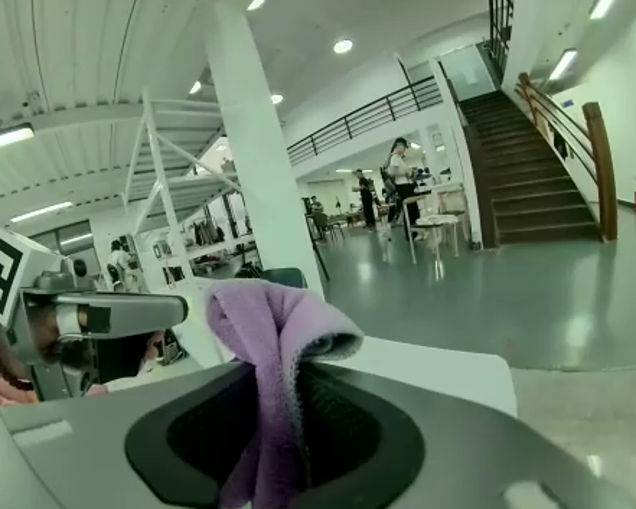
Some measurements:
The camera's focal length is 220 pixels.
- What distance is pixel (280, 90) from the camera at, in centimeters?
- 532.9cm
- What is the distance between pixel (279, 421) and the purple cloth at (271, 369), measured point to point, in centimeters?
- 2.7cm
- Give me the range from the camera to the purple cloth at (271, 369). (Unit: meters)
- 0.093m
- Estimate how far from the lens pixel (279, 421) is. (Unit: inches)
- 3.5in
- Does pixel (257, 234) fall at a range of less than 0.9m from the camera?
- no
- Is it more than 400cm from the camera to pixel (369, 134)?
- yes
